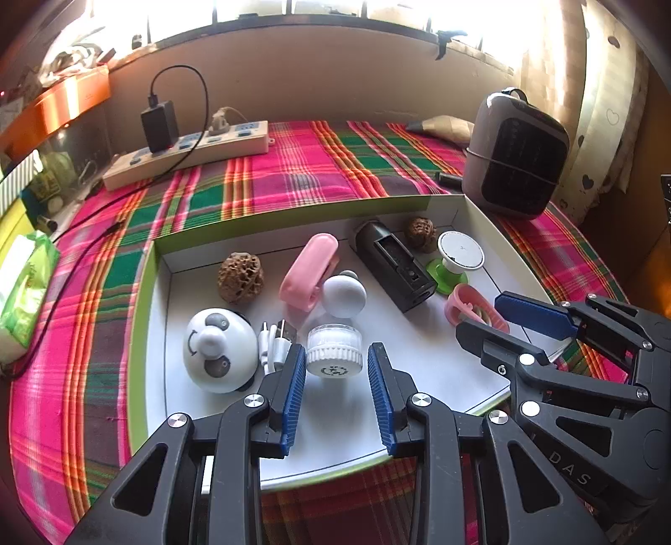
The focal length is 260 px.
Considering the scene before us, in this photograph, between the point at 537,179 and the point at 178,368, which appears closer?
the point at 178,368

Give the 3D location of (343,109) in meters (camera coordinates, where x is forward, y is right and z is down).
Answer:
(0.430, 0.017, -0.352)

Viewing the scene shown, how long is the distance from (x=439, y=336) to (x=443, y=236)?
0.065m

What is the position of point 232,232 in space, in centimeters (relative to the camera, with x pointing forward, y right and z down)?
(15.5, -6.6, -3.4)

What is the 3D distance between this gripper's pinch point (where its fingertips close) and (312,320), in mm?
27

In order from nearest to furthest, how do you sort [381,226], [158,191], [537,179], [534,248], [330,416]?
[330,416] < [381,226] < [537,179] < [534,248] < [158,191]

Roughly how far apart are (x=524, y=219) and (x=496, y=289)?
0.478 ft

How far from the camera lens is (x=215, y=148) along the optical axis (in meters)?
0.266

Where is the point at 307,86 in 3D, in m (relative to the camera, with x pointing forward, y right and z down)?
(0.381, -0.053, -0.377)

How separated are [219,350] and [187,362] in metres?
0.019

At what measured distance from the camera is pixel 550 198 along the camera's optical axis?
0.203 meters

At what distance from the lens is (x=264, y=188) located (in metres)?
0.232

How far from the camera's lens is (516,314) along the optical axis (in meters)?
0.128

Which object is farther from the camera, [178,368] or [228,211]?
[228,211]

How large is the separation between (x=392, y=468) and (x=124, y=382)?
162 millimetres

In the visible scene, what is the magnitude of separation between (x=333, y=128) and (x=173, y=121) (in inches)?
9.87

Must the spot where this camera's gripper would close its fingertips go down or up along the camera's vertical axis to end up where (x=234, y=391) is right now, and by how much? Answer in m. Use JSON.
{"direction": "down", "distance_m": 0.020}

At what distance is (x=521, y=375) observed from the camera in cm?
8.0

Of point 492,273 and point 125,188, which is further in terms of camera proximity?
point 125,188

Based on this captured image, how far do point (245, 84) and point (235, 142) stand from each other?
0.218 meters

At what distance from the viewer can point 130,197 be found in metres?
0.234

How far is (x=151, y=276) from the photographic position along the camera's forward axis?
0.128 m

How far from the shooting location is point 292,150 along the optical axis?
0.983 feet

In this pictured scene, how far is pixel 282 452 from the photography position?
65 millimetres

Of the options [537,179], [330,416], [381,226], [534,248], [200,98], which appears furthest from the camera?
[200,98]

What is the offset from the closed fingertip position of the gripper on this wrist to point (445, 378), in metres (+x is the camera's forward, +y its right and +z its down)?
(0.001, 0.063, 0.018)

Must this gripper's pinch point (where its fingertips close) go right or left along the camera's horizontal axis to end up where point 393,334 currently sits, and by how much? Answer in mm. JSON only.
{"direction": "right", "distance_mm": 34}
